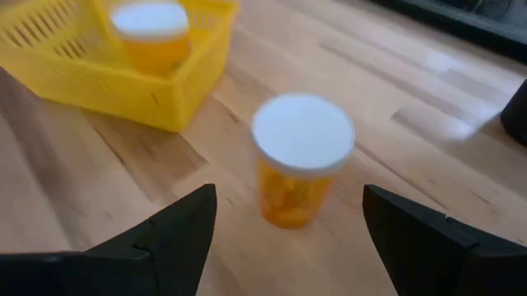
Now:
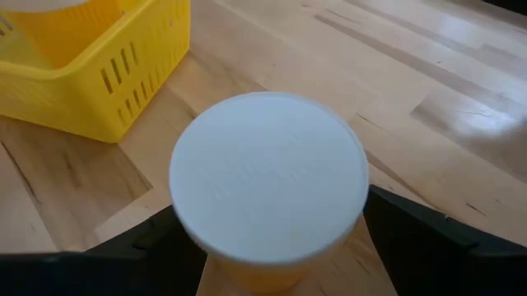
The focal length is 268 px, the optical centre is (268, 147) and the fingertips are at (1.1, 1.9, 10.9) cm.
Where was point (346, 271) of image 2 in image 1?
[340, 216]
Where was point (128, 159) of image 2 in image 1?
[188, 143]
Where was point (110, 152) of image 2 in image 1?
[174, 138]
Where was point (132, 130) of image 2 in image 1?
[190, 124]
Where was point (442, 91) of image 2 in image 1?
[415, 103]
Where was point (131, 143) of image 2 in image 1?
[189, 133]
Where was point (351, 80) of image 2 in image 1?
[346, 93]
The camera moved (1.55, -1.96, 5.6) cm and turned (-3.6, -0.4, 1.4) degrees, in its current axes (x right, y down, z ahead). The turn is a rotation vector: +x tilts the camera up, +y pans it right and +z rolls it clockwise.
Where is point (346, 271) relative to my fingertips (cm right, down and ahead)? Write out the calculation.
Same point in image 1: (340, 216)
Lens distortion: small
Corrected for the turn = (340, 216) rotated by (3.6, 0.4, -1.4) degrees = (342, 197)
Parallax in y = 197 - 271 = -74 px
Pixels from centre = 197 - 147 = 50 px
Depth = (focal length · move down - pixels from centre · move ahead) / parallax = (268 · (-1.96) - 50 · 5.6) / (-74) = (-525.28 - 280) / (-74) = -805.28 / (-74) = 10.9 cm
Right of the camera = (x - centre x) · depth / focal length = (346 - 268) · 10.9 / 268 = 3.2 cm
Down from the camera = (y - centre y) · depth / focal length = (271 - 147) · 10.9 / 268 = 5.0 cm
Offset = (right, down, depth) - fingertips = (3.2, 5.0, 10.9) - (1.1, 1.9, 10.9) = (2.1, 3.1, 0.0) cm
Between the fingers? no
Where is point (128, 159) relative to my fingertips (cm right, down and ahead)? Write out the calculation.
Same point in image 1: (188, 143)
Lens distortion: small
Corrected for the turn = (188, 143) rotated by (3.6, 0.4, -1.4) degrees = (190, 128)
Parallax in x = 190 - 128 = 62 px
Pixels from centre = 190 - 268 = -78 px
Depth = (focal length · move right - pixels from centre · move ahead) / parallax = (268 · 1.55 - (-78) · 5.6) / 62 = (415.4 - (-436.8)) / 62 = 852.2 / 62 = 13.7 cm
Right of the camera = (x - centre x) · depth / focal length = (128 - 268) · 13.7 / 268 = -7.2 cm
Down from the camera = (y - centre y) · depth / focal length = (159 - 147) · 13.7 / 268 = 0.6 cm
Offset = (right, down, depth) - fingertips = (-7.2, 0.6, 13.7) - (1.1, 1.9, 10.9) = (-8.3, -1.3, 2.8) cm
Between the fingers? no
